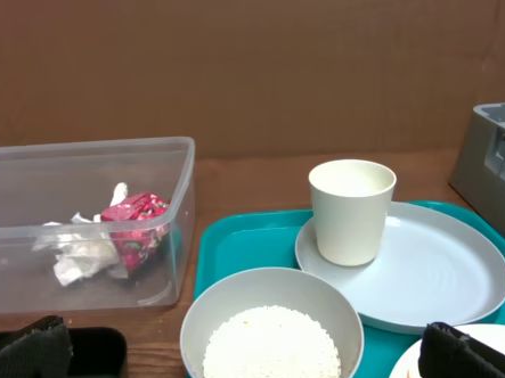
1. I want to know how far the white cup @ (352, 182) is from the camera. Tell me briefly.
About 35.9 centimetres.
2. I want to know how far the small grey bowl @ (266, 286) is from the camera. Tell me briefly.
About 30.0 centimetres.
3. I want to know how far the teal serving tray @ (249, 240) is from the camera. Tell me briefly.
About 41.0 centimetres.
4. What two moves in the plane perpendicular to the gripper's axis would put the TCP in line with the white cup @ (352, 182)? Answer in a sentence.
The in-plane displacement from the gripper axis to the white cup @ (352, 182) amounts to 10.3 centimetres to the right and 6.6 centimetres down.
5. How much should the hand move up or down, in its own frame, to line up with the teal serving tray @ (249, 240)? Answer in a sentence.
The up/down move of the end effector in its own frame that lines it up with the teal serving tray @ (249, 240) is 14.3 centimetres down.
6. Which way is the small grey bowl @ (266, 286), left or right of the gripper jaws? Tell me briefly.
The small grey bowl @ (266, 286)? right.
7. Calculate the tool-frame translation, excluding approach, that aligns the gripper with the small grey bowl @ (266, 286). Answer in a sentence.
The in-plane displacement from the gripper axis to the small grey bowl @ (266, 286) amounts to 1.7 centimetres to the right and 11.9 centimetres down.
